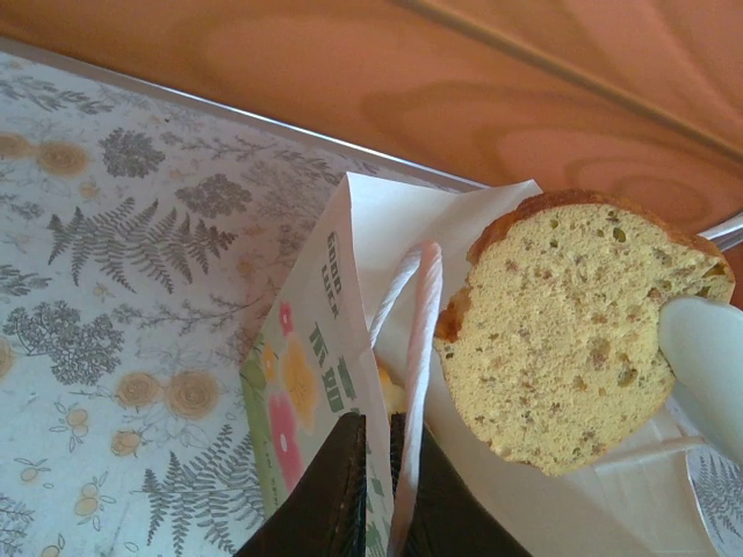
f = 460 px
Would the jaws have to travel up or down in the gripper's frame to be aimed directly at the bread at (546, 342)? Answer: down
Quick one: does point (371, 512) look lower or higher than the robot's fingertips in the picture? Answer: lower
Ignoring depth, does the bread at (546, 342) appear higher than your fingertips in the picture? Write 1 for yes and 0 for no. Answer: 1
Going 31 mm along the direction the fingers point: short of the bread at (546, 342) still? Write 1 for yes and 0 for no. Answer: 1
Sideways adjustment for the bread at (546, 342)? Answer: right 0.062 m
